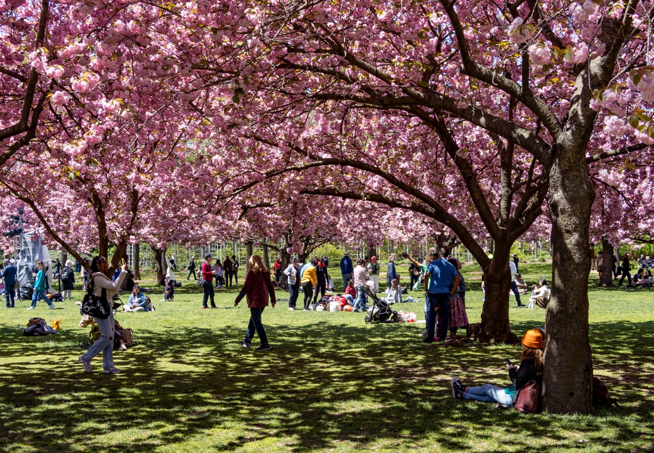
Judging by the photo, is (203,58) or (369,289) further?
(369,289)

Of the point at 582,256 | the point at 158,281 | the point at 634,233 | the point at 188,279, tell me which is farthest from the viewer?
the point at 188,279

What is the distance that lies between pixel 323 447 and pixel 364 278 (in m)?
13.1

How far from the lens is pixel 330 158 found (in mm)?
11242

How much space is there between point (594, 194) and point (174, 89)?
18.8 ft

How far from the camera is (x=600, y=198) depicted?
13.5 metres

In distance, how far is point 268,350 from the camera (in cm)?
1090

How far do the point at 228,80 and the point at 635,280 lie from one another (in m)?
28.0

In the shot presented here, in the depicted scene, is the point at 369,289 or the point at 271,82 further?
the point at 369,289

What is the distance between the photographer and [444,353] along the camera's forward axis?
10.2m

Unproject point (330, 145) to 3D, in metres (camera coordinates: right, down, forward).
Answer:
(0.08, -1.78, 13.16)

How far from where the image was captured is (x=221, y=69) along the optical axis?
820 centimetres

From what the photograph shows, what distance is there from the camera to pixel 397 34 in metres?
9.12

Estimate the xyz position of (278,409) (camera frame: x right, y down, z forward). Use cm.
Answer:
(-54, 202, 663)

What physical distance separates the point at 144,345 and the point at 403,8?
7982 mm

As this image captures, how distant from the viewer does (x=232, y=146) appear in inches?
453

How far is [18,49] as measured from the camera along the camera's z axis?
8352 millimetres

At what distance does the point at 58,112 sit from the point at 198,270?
41.9 meters

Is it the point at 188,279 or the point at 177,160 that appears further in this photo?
the point at 188,279

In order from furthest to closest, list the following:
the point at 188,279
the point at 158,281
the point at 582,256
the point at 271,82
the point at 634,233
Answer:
the point at 188,279 → the point at 158,281 → the point at 634,233 → the point at 271,82 → the point at 582,256

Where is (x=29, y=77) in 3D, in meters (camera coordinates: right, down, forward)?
(-3.83, -1.91, 7.69)

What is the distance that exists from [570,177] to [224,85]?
5.56m

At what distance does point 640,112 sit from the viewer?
3773 millimetres
